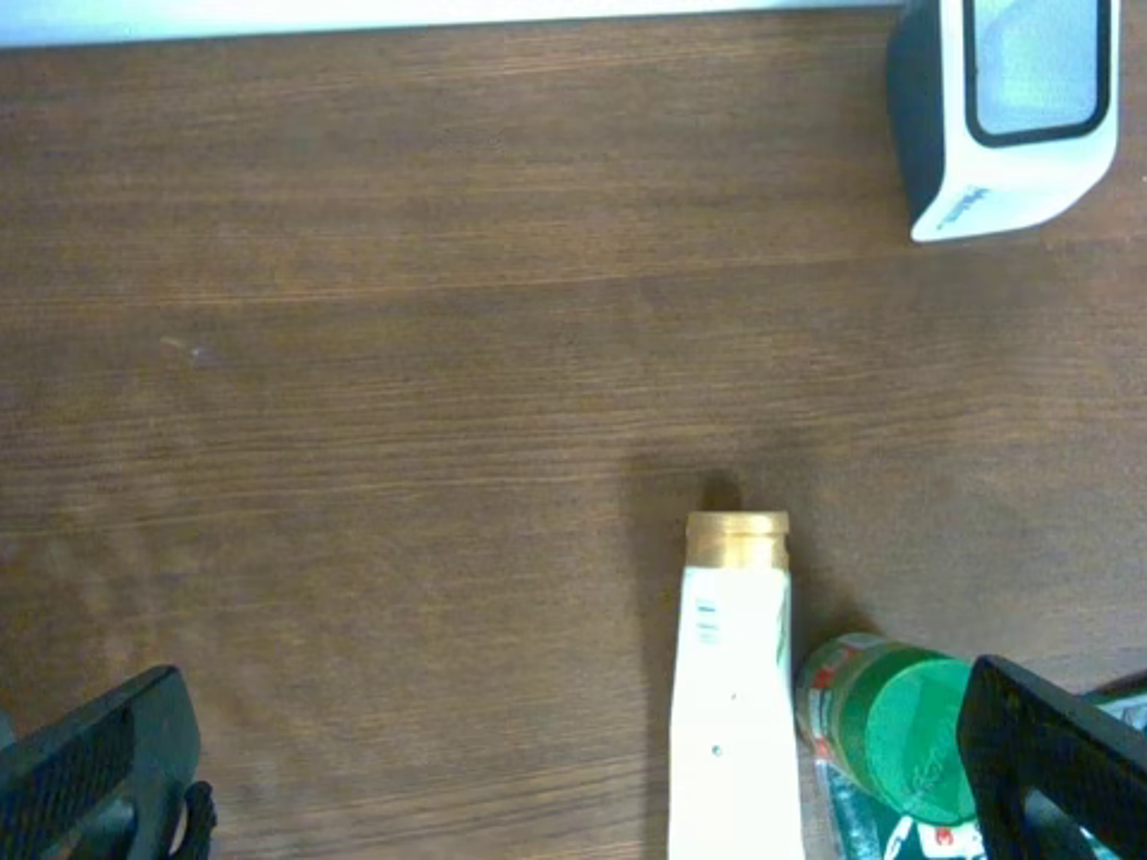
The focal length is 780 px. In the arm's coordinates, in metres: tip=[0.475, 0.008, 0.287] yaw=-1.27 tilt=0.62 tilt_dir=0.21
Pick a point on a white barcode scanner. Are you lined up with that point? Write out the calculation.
White barcode scanner: at (1002, 63)
Spot straight below the gripper: (540, 592)
Gap right in the image ≈ 0.207 m
Gap up in the image ≈ 0.247 m
Image right, in the arm's axes = (cos(yaw), sin(yaw)) = (cos(-1.27), sin(-1.27)) = (0.296, -0.955)
Image up, in the arm's axes = (-sin(yaw), cos(yaw)) = (0.955, 0.296)
Move = gap right * image right + gap up * image up = 0.207 * (0.296, -0.955) + 0.247 * (0.955, 0.296) = (0.297, -0.125) m
New position = tip + move = (0.475, 0.008) + (0.297, -0.125) = (0.772, -0.117) m
Distance to move = sqrt(0.297^2 + (-0.125)^2) = 0.322 m
Lined up (within 0.02 m)? 0.322 >= 0.02, so no
